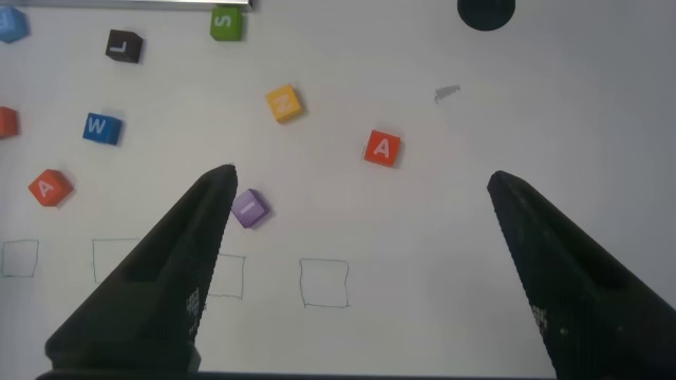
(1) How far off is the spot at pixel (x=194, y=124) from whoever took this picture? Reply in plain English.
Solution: The camera is 14.8 inches from the spot at pixel (x=194, y=124).
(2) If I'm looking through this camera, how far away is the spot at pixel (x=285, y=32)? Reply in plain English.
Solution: 14.8 inches from the camera.
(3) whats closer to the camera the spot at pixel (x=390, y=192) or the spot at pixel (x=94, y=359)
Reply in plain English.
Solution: The spot at pixel (x=94, y=359), I think.
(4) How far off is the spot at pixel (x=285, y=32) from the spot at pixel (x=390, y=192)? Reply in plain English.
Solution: roughly 8.2 inches
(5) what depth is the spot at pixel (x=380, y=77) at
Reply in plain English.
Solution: The camera is 14.3 inches from the spot at pixel (x=380, y=77).
